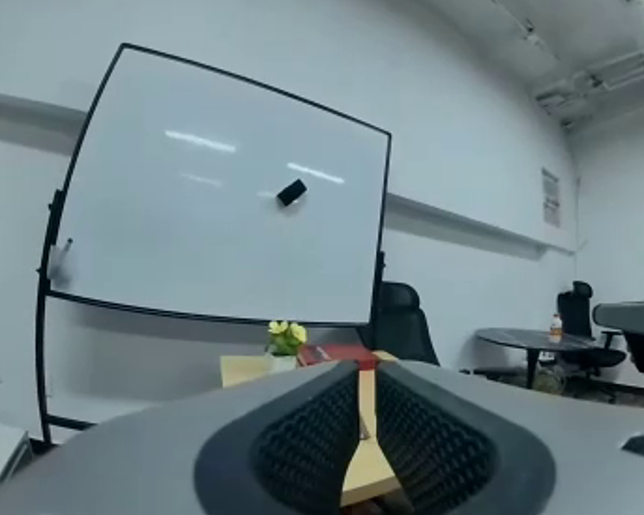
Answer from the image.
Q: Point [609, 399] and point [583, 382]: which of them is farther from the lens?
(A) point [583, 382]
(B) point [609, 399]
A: A
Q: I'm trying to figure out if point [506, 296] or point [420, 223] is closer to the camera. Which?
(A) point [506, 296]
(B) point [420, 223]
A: B
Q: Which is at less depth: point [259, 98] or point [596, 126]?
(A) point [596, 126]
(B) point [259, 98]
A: B
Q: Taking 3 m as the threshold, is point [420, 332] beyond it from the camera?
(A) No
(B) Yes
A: A
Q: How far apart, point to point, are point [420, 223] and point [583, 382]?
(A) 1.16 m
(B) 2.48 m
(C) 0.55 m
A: B
